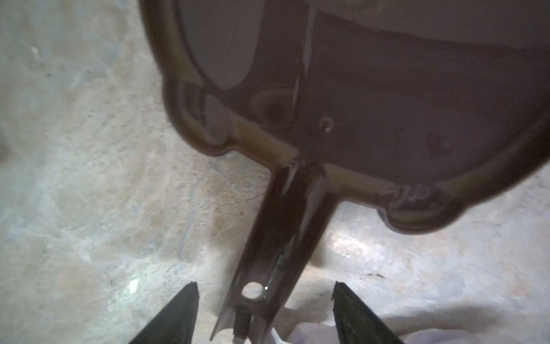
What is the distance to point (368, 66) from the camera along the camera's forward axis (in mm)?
76

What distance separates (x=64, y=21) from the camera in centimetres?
8.0

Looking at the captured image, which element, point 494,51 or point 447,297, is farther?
point 447,297

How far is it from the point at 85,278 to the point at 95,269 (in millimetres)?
11

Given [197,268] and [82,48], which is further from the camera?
[197,268]

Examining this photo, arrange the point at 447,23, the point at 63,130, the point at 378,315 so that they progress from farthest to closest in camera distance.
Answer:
the point at 378,315
the point at 63,130
the point at 447,23

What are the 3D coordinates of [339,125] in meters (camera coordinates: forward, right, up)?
(0.083, 0.032, 0.023)

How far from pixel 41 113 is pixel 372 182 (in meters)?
0.159

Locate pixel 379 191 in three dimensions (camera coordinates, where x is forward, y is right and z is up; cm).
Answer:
(8.9, 5.3, -0.4)

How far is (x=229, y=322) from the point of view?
0.121m

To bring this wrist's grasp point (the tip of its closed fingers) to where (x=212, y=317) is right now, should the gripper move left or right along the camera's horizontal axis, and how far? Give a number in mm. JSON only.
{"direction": "left", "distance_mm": 33}

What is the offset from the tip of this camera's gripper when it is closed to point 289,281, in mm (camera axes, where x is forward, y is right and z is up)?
(13, 14, 0)

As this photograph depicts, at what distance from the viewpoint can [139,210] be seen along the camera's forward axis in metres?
0.103

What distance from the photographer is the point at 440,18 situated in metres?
0.072

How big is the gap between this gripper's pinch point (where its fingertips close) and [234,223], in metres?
0.036

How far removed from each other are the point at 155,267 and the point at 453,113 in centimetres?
16.4

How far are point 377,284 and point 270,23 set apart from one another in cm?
13.1

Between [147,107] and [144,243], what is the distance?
7.0 centimetres

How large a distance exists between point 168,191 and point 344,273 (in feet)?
0.342

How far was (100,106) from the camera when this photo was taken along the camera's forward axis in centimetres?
8.9

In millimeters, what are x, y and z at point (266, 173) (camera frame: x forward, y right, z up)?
(94, 0, 5)

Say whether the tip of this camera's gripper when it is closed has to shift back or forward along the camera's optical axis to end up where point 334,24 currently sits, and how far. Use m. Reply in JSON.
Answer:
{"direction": "back", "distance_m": 0.020}

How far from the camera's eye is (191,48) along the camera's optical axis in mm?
78

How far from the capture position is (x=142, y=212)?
4.08 inches

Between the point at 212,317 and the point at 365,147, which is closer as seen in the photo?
the point at 365,147

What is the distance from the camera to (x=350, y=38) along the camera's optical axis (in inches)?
2.93

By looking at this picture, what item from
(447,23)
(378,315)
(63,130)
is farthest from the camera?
(378,315)
